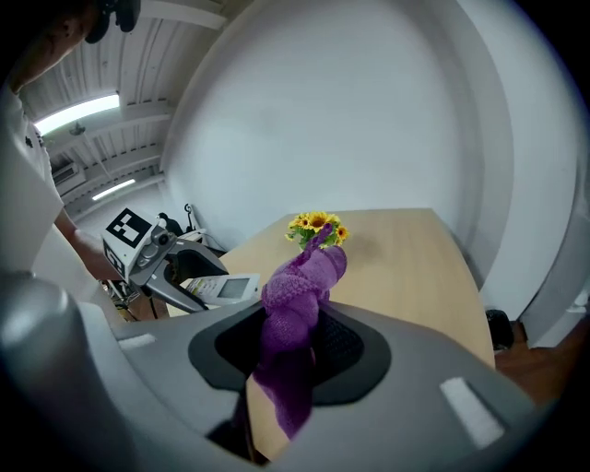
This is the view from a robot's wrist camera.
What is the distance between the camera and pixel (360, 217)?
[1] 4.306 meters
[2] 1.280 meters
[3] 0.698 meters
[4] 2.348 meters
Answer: 3
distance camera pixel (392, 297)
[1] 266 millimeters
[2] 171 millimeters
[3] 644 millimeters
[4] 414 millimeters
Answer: 1
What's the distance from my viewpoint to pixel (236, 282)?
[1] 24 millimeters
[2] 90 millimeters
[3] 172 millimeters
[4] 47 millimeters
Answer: 3
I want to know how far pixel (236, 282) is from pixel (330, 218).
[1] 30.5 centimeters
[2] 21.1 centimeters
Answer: 1
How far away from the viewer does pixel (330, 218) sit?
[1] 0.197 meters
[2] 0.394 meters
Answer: 2
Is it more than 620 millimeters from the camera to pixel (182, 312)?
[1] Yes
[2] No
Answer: 2
